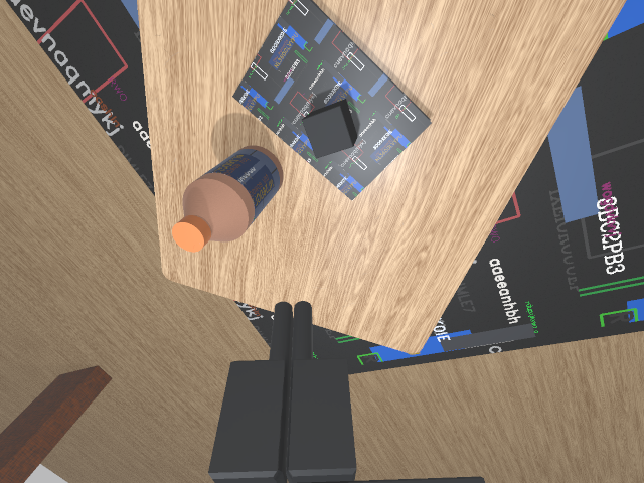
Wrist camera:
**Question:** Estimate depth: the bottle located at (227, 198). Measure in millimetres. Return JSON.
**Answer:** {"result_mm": 305}

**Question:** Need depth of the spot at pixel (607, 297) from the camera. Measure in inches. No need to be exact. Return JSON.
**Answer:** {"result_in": 16}

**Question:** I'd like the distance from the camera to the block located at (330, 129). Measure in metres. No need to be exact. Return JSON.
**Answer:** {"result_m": 0.32}

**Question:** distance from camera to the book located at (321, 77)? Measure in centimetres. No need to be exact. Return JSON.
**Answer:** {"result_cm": 33}

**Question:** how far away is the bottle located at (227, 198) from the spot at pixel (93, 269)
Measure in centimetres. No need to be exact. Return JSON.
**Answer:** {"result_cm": 168}

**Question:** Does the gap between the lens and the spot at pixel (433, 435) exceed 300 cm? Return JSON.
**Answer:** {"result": false}

